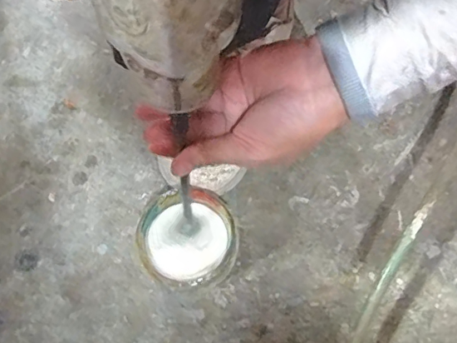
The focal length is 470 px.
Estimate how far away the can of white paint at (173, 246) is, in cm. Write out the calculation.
Endpoints: (135, 237), (238, 237)
Physical size ≈ 8.8 cm
Apparent size = 238 - 135 = 103 px
Distance = focal length · physical size / apparent size = 470 · 8.8 / 103 = 40.2 cm
